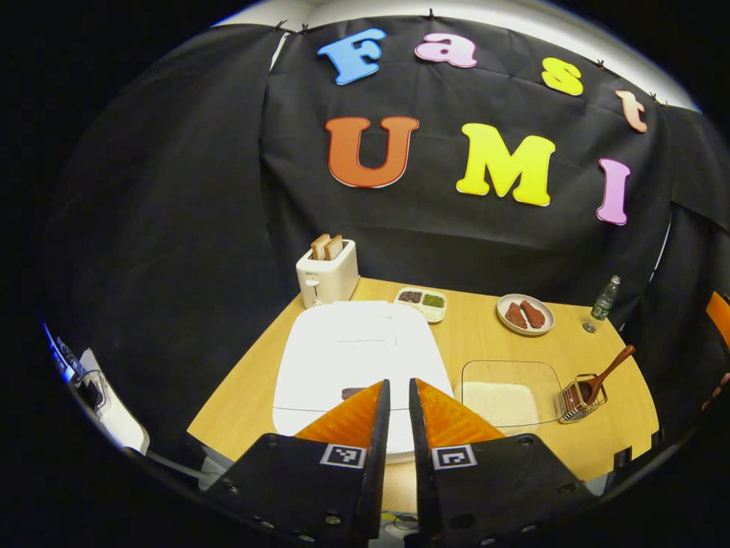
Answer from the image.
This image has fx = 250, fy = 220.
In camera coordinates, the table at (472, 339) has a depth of 21 inches.
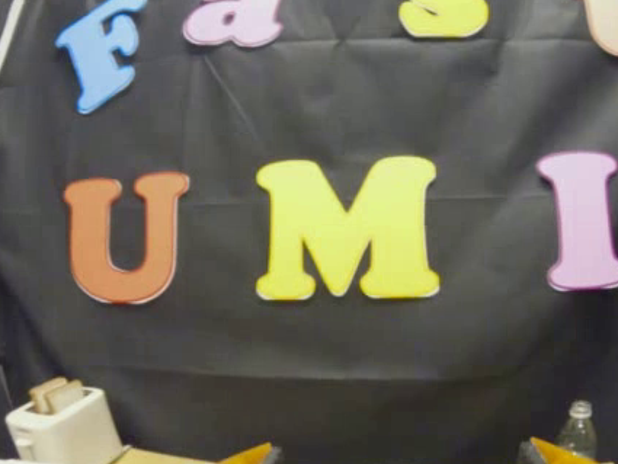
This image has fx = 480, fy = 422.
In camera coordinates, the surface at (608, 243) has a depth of 31 inches.
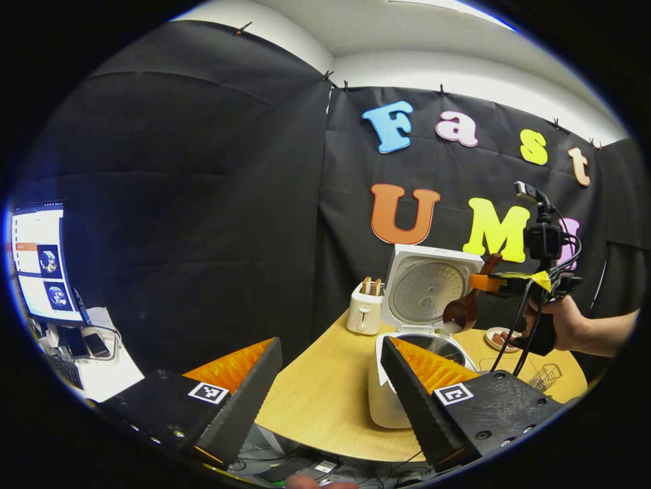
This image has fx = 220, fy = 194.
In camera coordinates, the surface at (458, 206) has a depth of 32 inches.
